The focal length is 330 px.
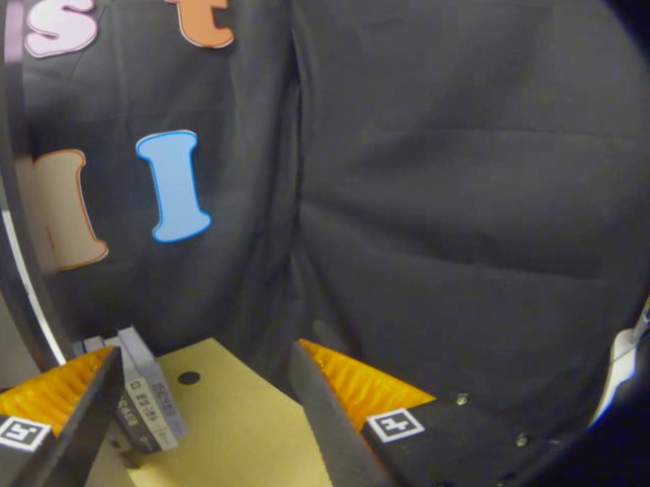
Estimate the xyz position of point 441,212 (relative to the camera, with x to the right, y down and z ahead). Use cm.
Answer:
(23.1, -5.9, 59.9)

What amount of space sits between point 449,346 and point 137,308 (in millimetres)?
713

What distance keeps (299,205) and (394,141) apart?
321 millimetres

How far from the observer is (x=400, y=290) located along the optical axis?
703 mm

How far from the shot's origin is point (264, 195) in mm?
750

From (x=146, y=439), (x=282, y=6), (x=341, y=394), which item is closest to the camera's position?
(x=341, y=394)

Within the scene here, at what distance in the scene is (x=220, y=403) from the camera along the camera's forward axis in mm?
570

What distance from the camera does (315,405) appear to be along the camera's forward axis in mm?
116

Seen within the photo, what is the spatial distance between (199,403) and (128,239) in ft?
1.41

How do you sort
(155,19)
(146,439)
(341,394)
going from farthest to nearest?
(155,19) > (146,439) > (341,394)

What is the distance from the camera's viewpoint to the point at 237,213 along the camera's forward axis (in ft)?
2.39

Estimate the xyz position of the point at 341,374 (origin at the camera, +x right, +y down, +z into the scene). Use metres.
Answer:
(0.011, 0.059, 0.122)

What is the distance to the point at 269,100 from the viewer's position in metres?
0.69

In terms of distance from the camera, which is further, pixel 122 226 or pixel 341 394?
pixel 122 226

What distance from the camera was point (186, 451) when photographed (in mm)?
436

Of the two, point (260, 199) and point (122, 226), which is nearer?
point (122, 226)

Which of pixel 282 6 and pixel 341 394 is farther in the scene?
pixel 282 6

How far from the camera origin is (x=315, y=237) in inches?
32.31

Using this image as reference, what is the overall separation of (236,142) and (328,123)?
224mm

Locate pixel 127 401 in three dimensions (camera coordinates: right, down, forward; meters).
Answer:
(-0.248, 0.269, 0.346)

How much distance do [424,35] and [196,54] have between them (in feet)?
1.70

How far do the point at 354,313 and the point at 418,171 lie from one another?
0.42 metres

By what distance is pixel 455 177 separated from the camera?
567 millimetres
